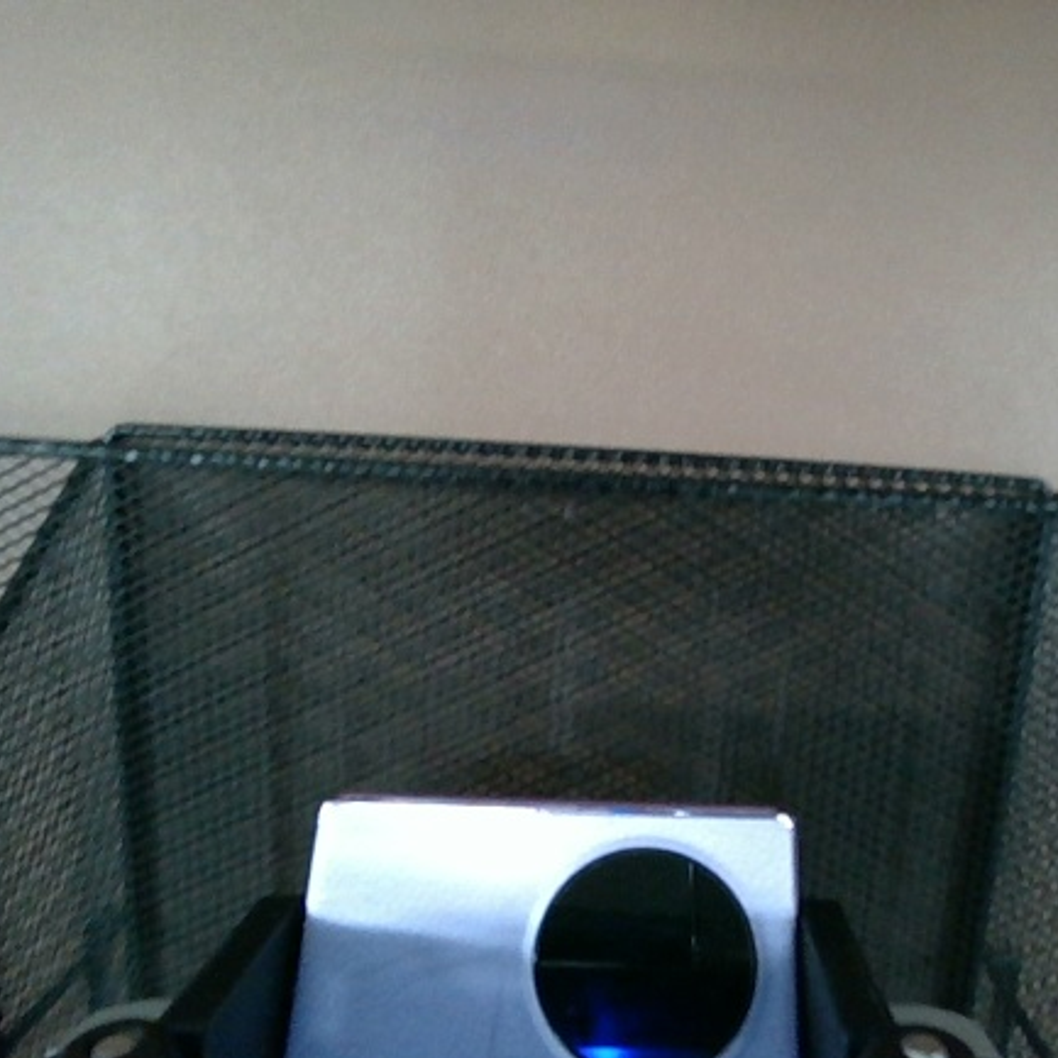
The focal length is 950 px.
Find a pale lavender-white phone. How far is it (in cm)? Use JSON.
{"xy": [548, 990], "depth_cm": 13.6}
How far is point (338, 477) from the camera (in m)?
0.240
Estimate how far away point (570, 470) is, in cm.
23.8
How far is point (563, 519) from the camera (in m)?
0.244
